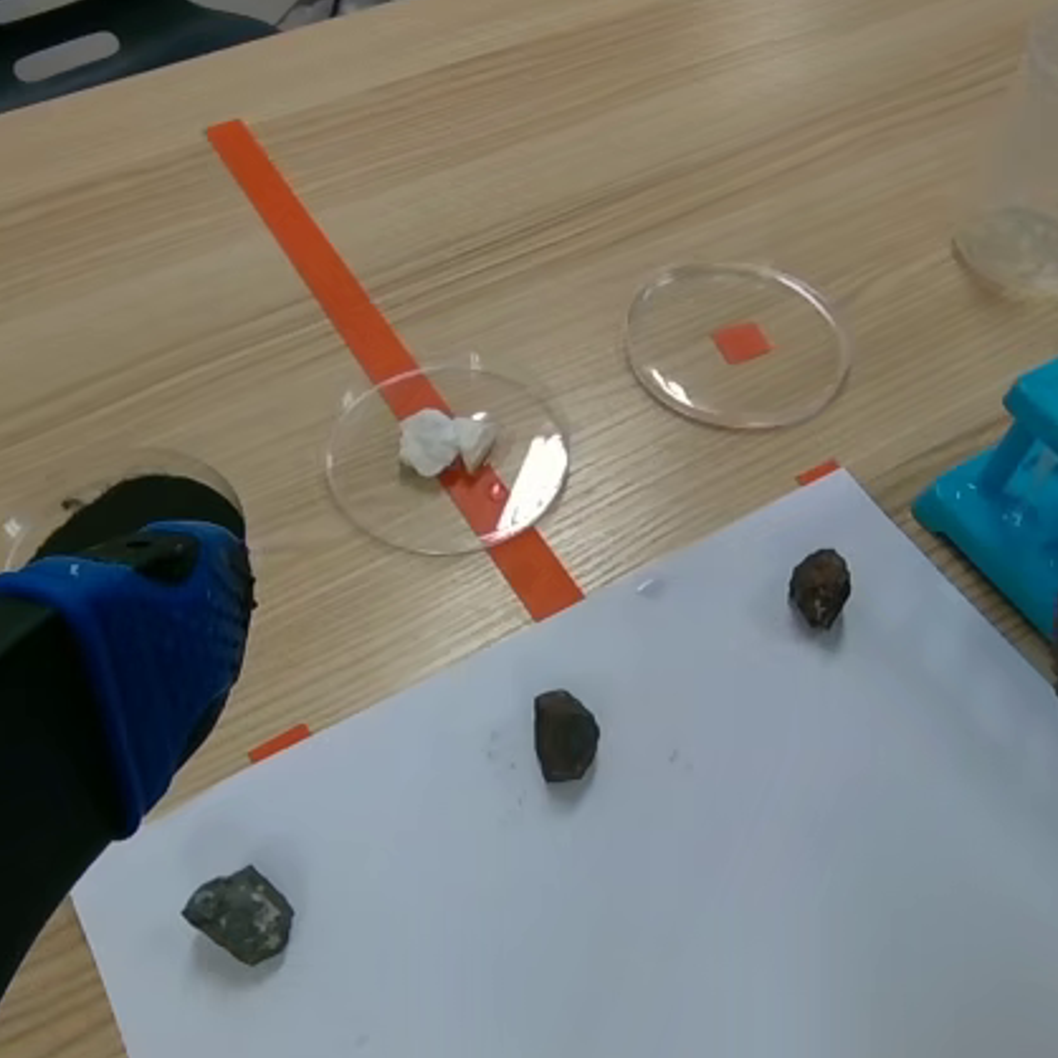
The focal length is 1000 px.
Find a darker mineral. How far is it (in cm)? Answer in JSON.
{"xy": [236, 912], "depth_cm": 26.0}
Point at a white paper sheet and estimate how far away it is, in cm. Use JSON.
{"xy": [839, 912], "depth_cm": 28.2}
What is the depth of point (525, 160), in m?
0.467
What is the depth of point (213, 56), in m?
0.510
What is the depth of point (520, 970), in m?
0.273
